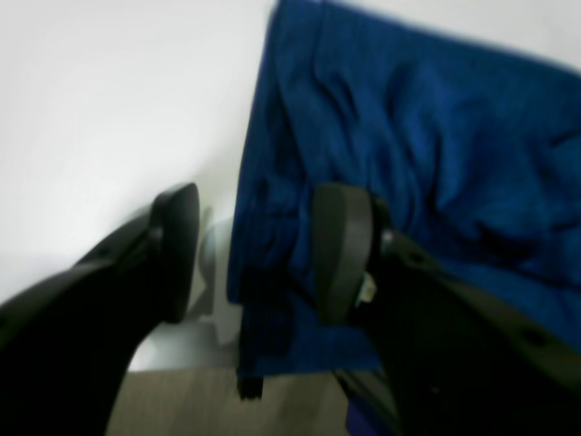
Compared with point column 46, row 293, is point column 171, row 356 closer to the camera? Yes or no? no
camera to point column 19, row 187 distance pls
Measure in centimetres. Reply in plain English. 12.5 centimetres, roughly.
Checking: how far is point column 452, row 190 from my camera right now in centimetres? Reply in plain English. About 17.6 centimetres.
